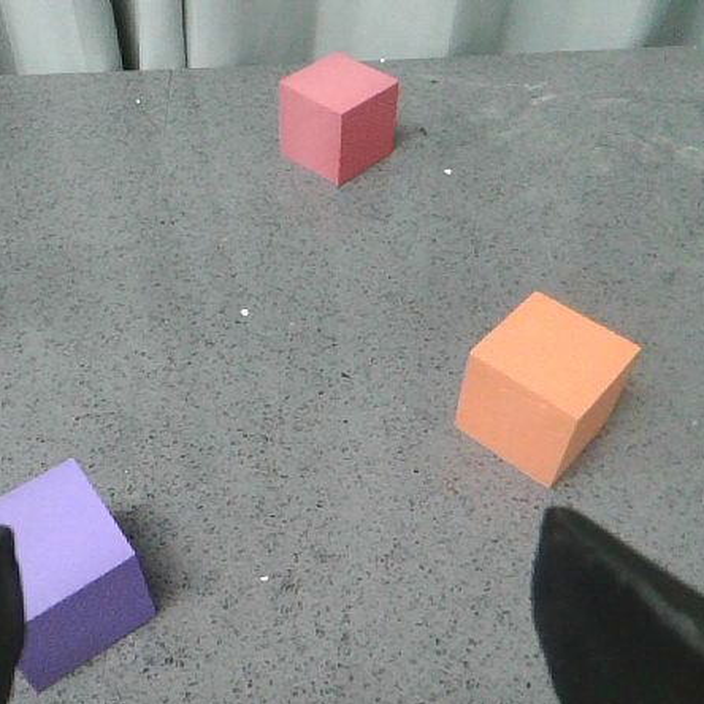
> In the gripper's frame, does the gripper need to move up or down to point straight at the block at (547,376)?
It's down in the gripper's frame.
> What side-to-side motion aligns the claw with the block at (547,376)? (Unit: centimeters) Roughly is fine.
My estimate is 13 cm right.
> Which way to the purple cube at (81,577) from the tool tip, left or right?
Hmm, left.
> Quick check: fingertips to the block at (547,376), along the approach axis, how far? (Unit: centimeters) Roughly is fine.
I'd say 25 cm.
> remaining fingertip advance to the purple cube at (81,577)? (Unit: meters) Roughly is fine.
The purple cube at (81,577) is 0.16 m ahead.
